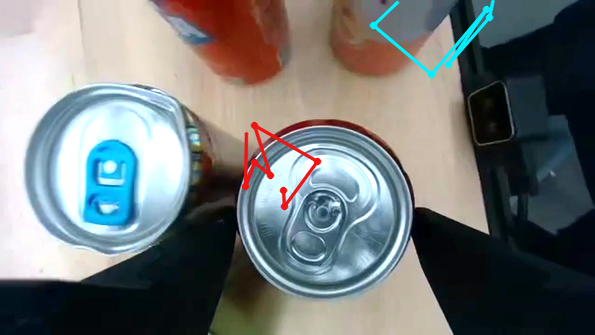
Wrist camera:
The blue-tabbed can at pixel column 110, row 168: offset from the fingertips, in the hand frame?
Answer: Left by 6.5 cm; up by 2.6 cm; back by 1.5 cm.
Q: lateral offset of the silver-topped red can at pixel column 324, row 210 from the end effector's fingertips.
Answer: Left by 0.2 cm.
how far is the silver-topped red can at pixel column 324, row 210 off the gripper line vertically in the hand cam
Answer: Up by 1.1 cm.
